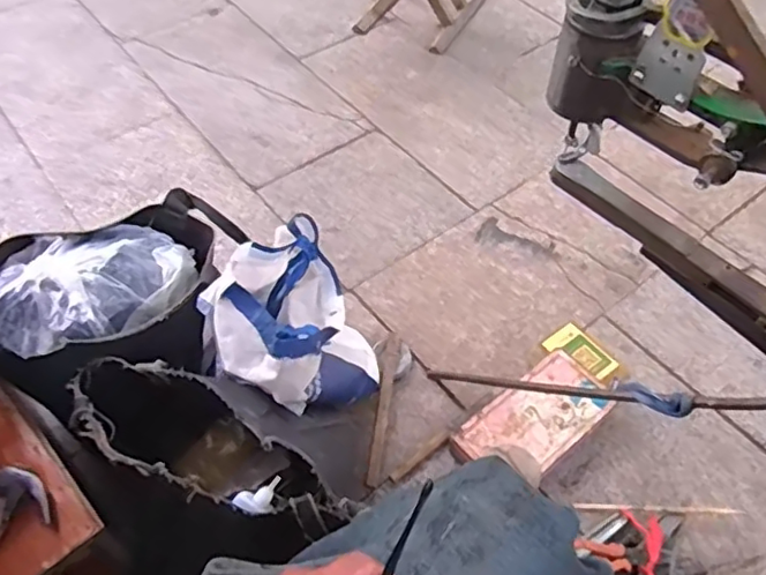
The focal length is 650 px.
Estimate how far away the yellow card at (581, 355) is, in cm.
101.9
